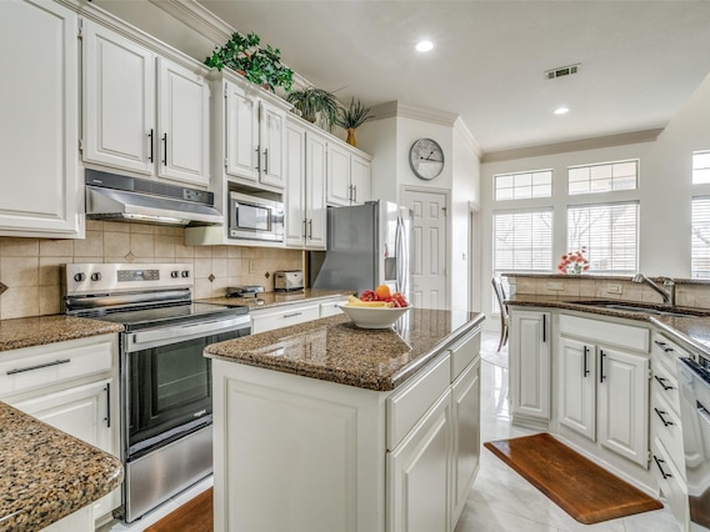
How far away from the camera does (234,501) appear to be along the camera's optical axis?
1216 millimetres

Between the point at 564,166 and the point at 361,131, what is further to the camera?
the point at 564,166

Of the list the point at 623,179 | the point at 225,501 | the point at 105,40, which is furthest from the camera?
the point at 623,179

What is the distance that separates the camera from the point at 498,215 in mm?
6533

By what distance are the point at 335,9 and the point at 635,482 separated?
3.51 metres

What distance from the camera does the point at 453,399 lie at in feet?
4.93

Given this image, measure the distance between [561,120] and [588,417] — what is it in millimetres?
4107

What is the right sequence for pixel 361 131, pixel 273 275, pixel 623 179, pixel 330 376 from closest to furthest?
pixel 330 376 → pixel 273 275 → pixel 361 131 → pixel 623 179

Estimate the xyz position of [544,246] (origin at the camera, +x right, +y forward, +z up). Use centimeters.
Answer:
(297, 620, 30)

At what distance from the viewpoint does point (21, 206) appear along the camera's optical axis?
163 centimetres

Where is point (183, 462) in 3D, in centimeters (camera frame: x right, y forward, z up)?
(-89, 196, -102)

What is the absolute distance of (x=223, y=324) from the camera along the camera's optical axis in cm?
217

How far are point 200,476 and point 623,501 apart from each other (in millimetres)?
2192

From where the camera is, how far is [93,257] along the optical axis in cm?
212

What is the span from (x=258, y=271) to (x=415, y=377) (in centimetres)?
241

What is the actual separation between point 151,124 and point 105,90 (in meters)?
0.27

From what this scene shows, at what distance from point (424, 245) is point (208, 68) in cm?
308

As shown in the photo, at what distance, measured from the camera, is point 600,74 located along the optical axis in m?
3.89

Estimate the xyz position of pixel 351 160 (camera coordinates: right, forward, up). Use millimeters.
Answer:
(-42, 4178, 1144)

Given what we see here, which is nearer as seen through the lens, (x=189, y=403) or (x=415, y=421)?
(x=415, y=421)

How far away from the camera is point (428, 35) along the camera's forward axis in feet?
10.3

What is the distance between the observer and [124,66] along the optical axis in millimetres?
2004
